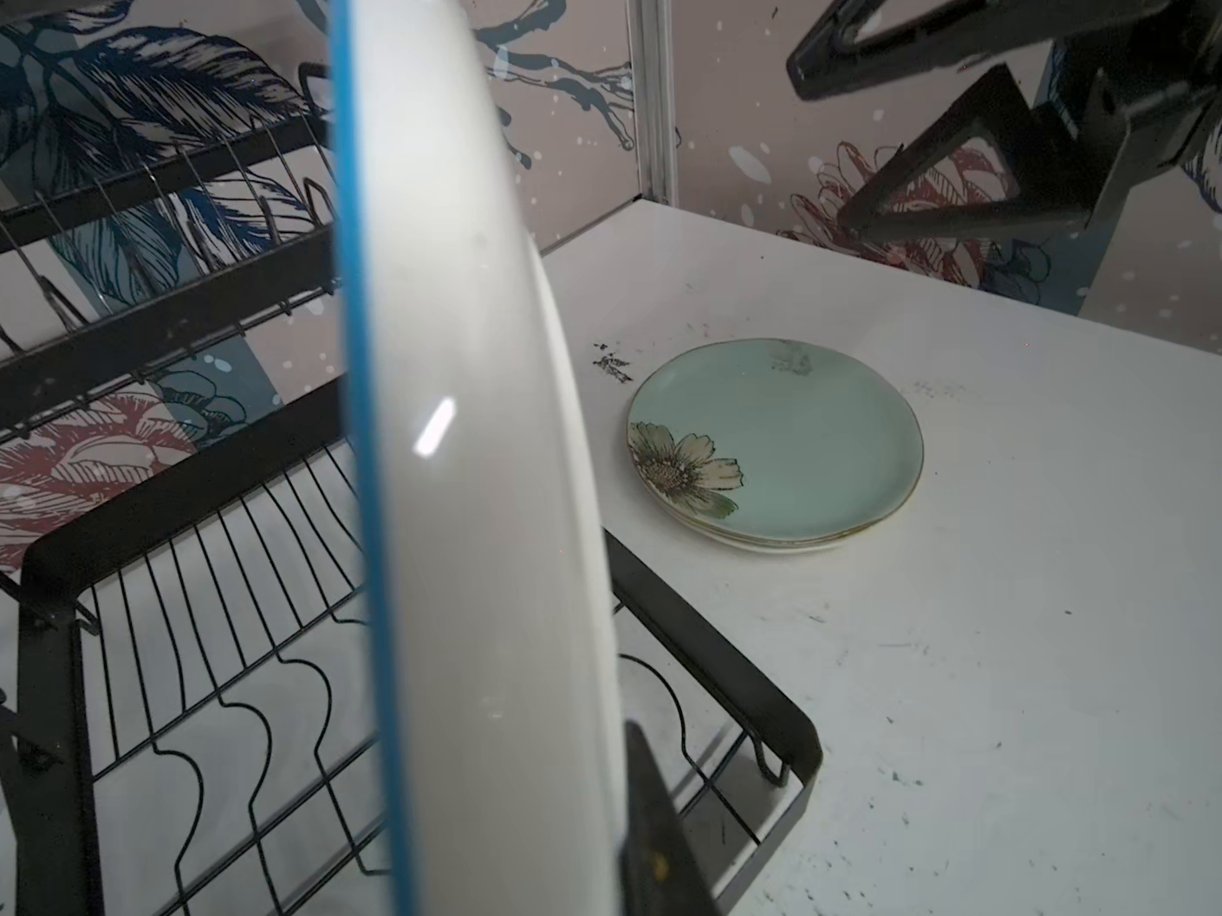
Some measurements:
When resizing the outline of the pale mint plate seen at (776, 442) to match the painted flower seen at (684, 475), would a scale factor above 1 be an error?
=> Yes.
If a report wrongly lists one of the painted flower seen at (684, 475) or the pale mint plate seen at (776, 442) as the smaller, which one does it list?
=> The pale mint plate.
